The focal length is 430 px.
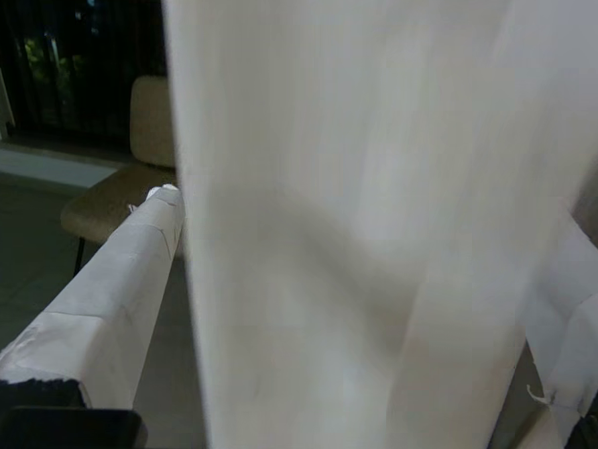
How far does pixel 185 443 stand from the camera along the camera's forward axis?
1.236 metres

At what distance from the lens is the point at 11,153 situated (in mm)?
2193

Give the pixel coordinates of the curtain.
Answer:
(354,182)

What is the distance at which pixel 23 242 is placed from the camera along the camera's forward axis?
6.373 feet

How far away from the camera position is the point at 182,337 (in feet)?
5.271

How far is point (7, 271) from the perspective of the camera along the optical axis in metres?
1.797

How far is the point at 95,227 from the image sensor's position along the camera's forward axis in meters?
1.574

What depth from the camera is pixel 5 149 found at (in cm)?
217.2

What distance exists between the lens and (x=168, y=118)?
6.067 ft
